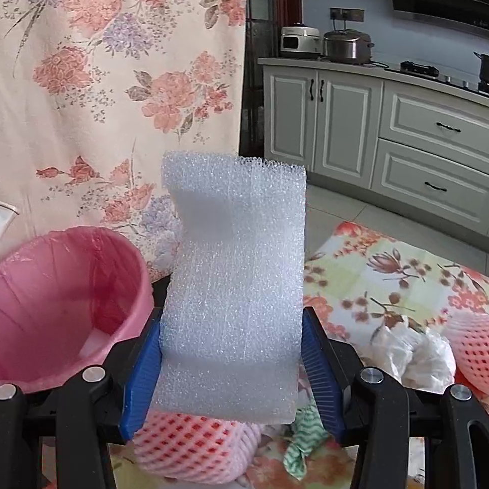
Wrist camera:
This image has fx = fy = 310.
Input: To push the tissue wad at column 412, row 350 off the farther of the photo's left and right edges, which side of it do I poke, left or right?
Output: right
Input: In photo terms, if a rope tied to the tissue wad at column 412, row 350 is pulled leftwards, does the tissue wad at column 412, row 350 move toward the centre or away from the centre?
Output: toward the centre
